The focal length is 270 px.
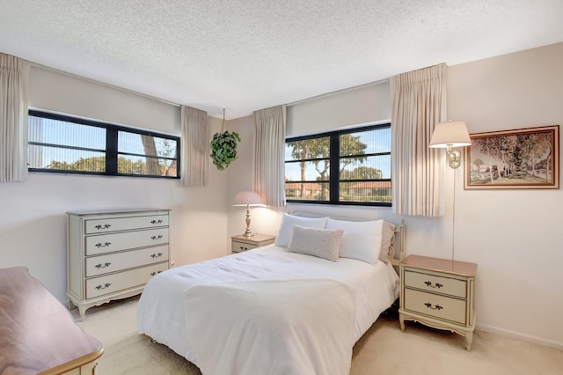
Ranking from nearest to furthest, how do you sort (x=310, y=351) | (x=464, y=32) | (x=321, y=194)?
(x=310, y=351) → (x=464, y=32) → (x=321, y=194)

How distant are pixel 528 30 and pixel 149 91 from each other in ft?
12.8

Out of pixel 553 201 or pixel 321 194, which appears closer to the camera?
pixel 553 201

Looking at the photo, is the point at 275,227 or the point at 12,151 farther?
the point at 275,227

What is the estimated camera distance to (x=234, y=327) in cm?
157

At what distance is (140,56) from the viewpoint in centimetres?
258

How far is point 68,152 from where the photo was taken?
10.0 ft

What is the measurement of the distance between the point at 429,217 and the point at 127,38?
3.32 meters

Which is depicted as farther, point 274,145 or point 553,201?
point 274,145

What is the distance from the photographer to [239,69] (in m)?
2.85

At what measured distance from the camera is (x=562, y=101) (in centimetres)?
227

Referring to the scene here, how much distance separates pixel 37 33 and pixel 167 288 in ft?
7.65

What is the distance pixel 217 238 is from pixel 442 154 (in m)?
3.54

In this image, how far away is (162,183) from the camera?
3889mm

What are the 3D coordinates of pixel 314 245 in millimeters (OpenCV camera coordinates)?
(340, 594, 2771)

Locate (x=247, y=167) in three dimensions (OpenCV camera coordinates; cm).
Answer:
(-57, -34, 455)

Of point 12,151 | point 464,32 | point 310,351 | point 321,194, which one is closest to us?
point 310,351

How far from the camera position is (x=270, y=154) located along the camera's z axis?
4.12 metres

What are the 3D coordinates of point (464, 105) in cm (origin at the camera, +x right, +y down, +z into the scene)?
(182, -82, 268)

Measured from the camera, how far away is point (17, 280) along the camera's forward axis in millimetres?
1347

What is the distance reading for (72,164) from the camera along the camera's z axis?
3.08 m

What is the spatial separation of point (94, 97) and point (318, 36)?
2.70 meters

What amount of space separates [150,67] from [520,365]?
4.16 m
